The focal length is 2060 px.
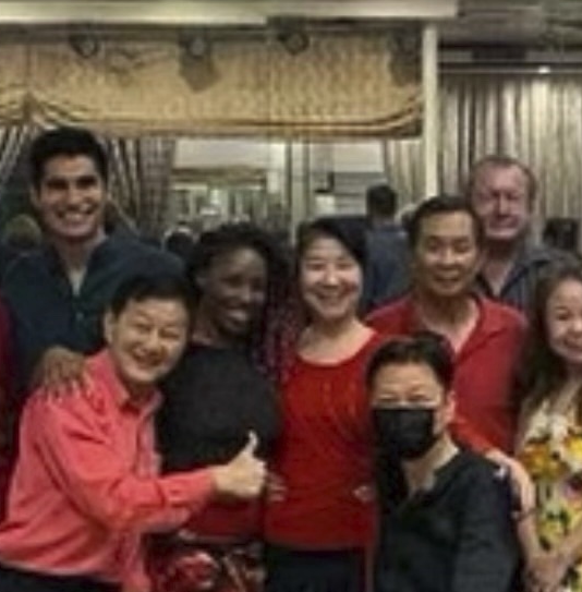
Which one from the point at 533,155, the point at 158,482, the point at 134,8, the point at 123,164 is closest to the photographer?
the point at 158,482

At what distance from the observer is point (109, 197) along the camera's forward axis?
4.53 m

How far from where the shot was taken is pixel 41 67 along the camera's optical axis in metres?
6.49

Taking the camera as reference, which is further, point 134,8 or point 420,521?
point 134,8

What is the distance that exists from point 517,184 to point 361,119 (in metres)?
1.85

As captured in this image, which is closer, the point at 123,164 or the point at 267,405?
the point at 267,405

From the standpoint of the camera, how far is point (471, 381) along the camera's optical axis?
4.23m

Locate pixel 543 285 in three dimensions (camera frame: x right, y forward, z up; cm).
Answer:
(51, 424, 2)

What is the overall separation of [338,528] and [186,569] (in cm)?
31

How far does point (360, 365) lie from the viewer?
4.03 meters

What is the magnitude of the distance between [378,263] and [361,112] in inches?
53.0

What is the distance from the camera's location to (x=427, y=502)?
3817mm

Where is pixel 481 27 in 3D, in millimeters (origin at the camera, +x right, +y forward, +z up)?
(823, 9146, 1162)

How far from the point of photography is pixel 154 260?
13.9 ft

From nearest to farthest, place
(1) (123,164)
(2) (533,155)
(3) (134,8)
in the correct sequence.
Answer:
(3) (134,8) → (1) (123,164) → (2) (533,155)

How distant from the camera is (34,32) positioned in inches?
254

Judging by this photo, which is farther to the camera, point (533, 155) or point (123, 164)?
point (533, 155)

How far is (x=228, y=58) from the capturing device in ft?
21.5

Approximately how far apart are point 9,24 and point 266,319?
2618 millimetres

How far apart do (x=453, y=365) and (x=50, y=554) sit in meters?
0.87

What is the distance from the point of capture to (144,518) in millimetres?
3793

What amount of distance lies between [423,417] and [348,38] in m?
3.03

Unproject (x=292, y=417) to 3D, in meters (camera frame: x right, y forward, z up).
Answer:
(0.00, 4.03, -0.24)
